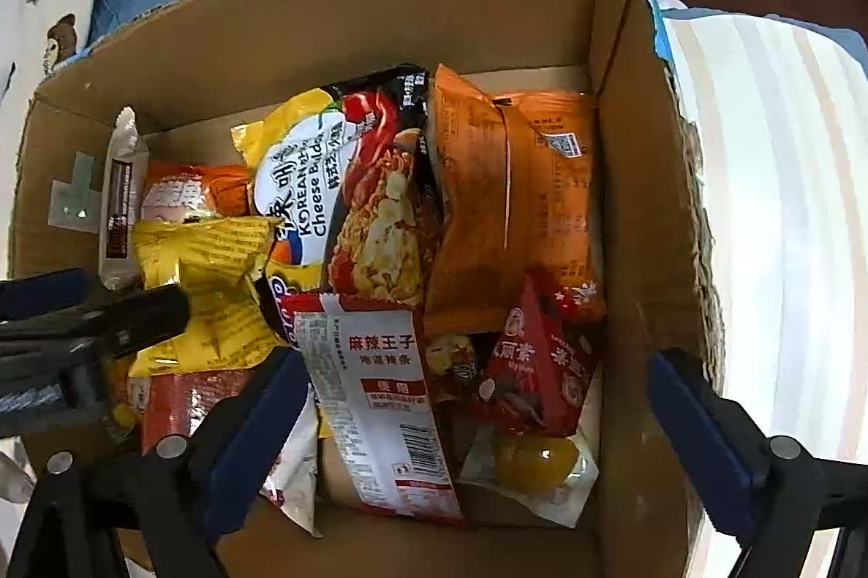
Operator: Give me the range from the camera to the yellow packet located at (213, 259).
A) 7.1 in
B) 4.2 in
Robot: A) 7.1 in
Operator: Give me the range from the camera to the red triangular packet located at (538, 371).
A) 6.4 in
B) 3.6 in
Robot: A) 6.4 in
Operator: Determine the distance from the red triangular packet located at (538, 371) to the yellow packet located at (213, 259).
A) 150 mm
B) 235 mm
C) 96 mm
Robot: A) 150 mm
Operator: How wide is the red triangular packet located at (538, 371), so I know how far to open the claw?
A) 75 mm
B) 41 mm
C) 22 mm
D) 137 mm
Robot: B) 41 mm
